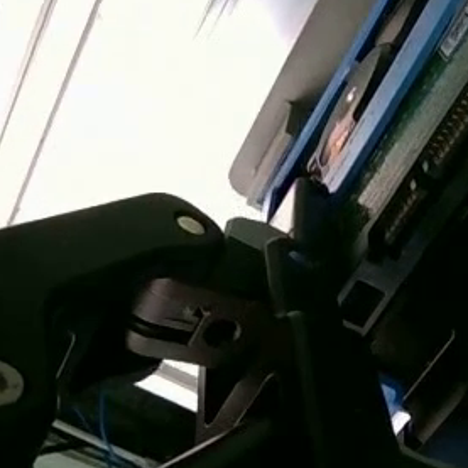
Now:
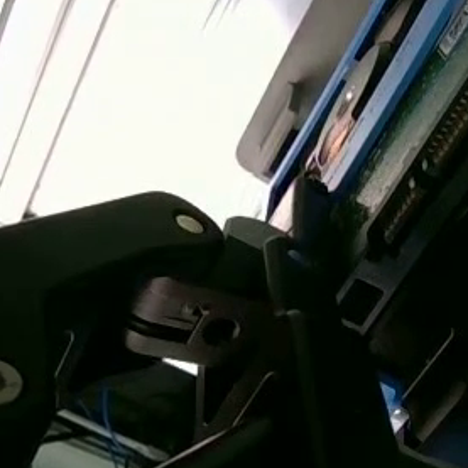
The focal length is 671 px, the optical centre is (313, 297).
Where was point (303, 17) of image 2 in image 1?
[303, 27]
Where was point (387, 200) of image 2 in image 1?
moved
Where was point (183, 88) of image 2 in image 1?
[171, 106]
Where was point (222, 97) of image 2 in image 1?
[214, 115]
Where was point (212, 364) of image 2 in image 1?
on the gripper
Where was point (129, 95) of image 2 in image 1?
[113, 113]
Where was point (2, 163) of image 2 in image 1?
out of view
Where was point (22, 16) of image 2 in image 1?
out of view
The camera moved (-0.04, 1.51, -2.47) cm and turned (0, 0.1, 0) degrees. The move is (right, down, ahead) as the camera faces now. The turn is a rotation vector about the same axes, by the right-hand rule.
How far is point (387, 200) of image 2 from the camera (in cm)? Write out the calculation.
In image 1: it moved, so can't triangulate
Depth by eye ~ 12.1 cm
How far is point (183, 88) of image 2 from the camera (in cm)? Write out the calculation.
In image 1: (171, 106)
Lens distortion: small
Corrected for the turn = (171, 106) rotated by (0, -0.1, 0) degrees = (170, 106)
Shift in y = 106 - 88 = 18 px
Pixels from centre = 106 - 297 = -191 px
Depth = (focal length * move down - pixels from centre * move ahead) / shift = (671 * 1.51 - (-191) * (-2.47)) / 18 = (1013.21 - 471.77) / 18 = 541.44 / 18 = 30.1 cm
